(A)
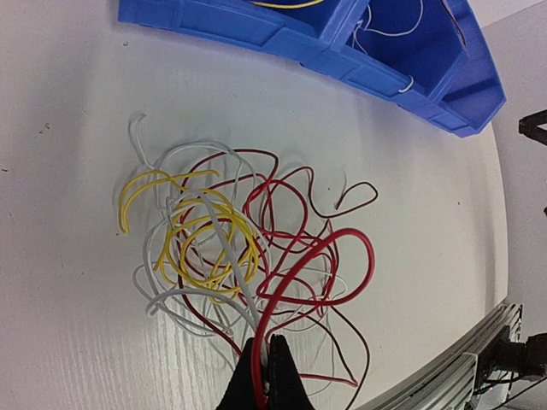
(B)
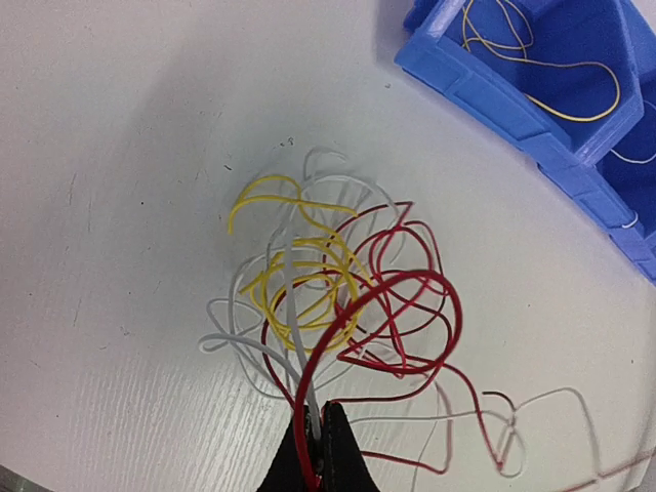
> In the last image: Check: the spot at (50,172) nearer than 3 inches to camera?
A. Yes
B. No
B
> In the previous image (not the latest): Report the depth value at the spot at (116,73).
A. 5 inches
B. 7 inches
B
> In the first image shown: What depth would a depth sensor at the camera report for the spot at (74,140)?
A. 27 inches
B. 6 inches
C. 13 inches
B
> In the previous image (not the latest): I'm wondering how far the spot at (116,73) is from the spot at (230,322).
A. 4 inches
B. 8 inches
B
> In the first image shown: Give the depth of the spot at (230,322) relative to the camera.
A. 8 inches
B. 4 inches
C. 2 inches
A
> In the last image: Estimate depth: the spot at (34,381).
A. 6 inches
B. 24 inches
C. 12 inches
A
